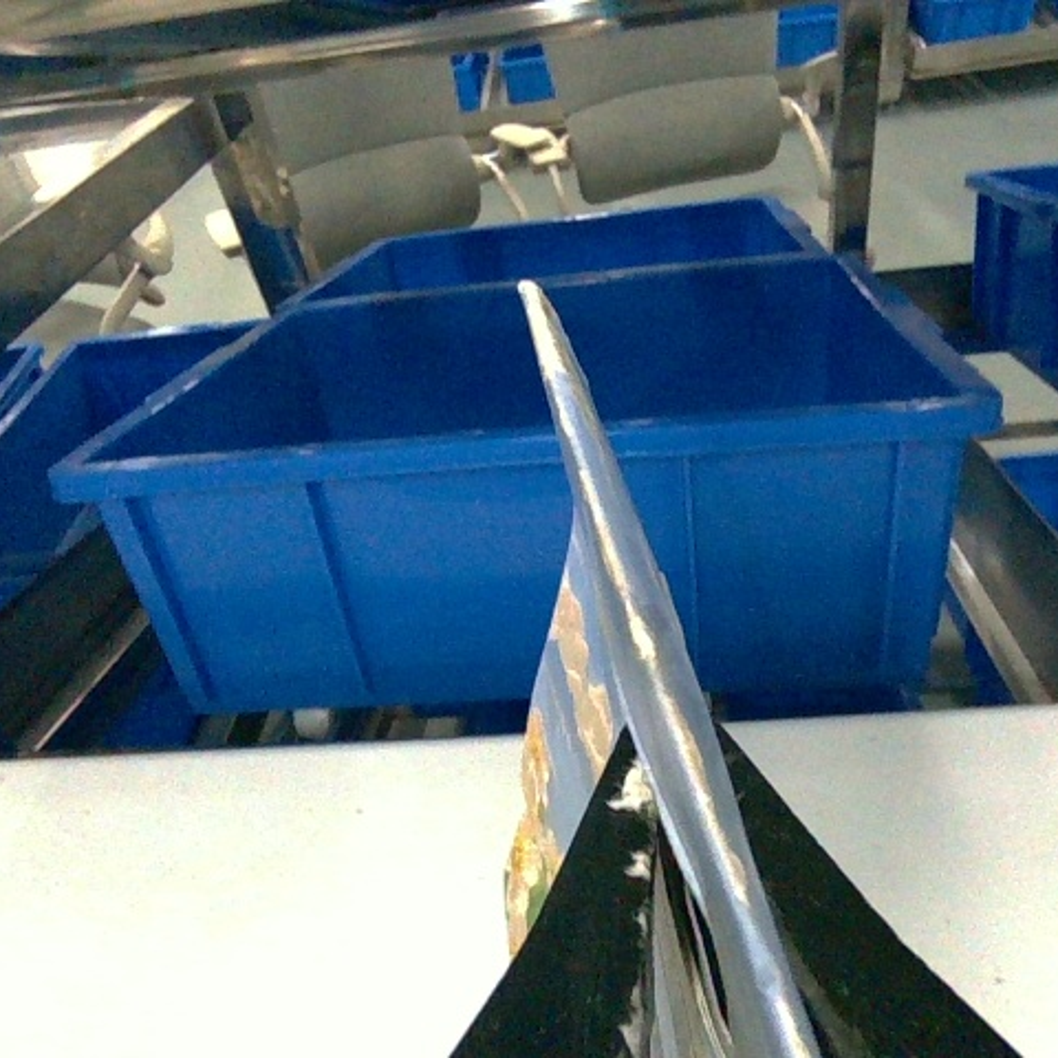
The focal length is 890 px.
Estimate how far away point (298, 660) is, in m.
0.503
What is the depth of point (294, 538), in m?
0.460
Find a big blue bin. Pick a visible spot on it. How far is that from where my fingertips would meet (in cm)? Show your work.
Where the fingertips would meet: at (662, 750), depth: about 10.0 cm
Big blue bin: at (746, 225), depth: about 95.8 cm
Forward = object depth - fingertip depth = 95.8 - 10.0 = 85.8 cm
Right of the fingertips: about 16.4 cm
Down from the fingertips: about -37.3 cm
Straight-line distance = sqrt(forward^2 + right^2 + down^2) = sqrt(85.8^2 + 16.4^2 + (-37.3)^2) = 95.0 cm
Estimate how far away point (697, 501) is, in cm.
43.4
